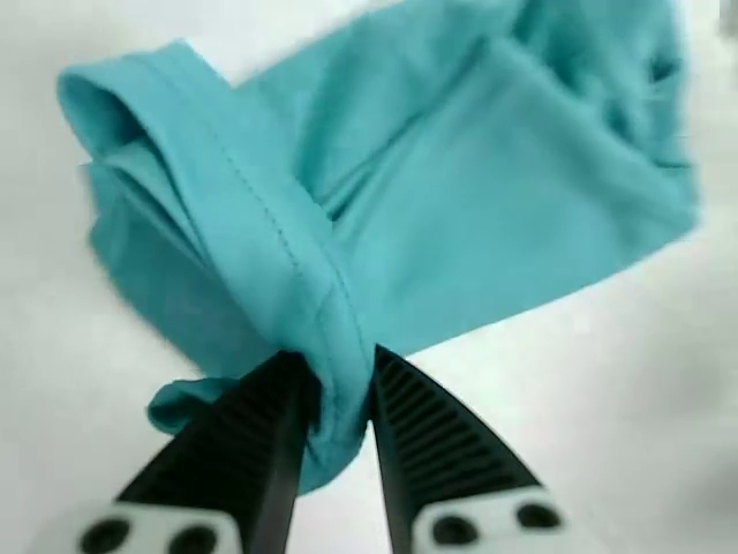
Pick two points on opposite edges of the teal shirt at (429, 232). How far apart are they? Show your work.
Real size: about 23.8 cm
Opposite edges: (118, 290), (695, 183)
Size in the image = sqrt((695 - 118)^2 + (290 - 183)^2) = 587 px
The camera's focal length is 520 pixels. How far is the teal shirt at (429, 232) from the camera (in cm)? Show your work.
Distance from the camera = focal length * real size / size in the image = 520 * 23.8 / 587 = 21.1 cm
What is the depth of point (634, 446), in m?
0.244
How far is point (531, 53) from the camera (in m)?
0.189
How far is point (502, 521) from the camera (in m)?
0.073
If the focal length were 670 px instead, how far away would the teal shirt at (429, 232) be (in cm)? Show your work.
Distance from the camera = focal length * real size / size in the image = 670 * 23.8 / 587 = 27.2 cm
